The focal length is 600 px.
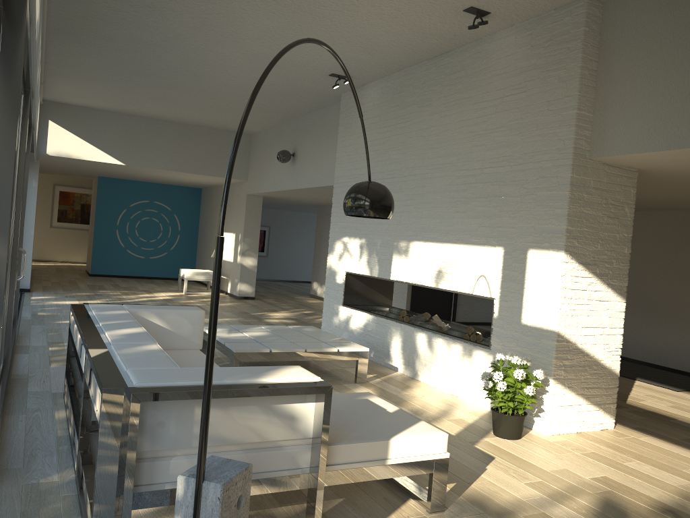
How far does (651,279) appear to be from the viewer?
749 cm

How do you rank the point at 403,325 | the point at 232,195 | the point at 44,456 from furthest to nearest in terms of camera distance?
the point at 232,195, the point at 403,325, the point at 44,456

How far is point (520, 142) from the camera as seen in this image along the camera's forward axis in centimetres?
459

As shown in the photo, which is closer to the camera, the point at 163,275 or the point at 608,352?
the point at 608,352

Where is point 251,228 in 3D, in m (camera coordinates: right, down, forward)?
(-1.74, -0.43, 11.13)

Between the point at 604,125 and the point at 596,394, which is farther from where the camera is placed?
the point at 596,394

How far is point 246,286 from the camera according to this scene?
11.1 meters

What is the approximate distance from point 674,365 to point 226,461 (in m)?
6.80

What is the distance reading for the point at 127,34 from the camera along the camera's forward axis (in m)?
5.80

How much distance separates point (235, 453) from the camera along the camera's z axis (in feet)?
7.65

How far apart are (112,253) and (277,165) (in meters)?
5.57

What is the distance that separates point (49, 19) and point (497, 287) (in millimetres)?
4722

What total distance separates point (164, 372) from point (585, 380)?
317 centimetres

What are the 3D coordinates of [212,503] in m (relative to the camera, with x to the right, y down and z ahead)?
(-0.39, 0.74, 1.76)

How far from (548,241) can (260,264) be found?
12.3m

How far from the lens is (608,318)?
14.4 feet

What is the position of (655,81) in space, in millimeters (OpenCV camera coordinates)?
(1968, -1071, 3781)

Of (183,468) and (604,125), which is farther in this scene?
(604,125)

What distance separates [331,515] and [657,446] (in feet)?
8.77

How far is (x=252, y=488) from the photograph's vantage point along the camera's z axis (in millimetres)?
2357

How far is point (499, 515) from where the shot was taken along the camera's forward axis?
2.82m

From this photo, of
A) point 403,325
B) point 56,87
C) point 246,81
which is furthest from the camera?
point 56,87

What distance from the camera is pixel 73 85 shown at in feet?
27.1
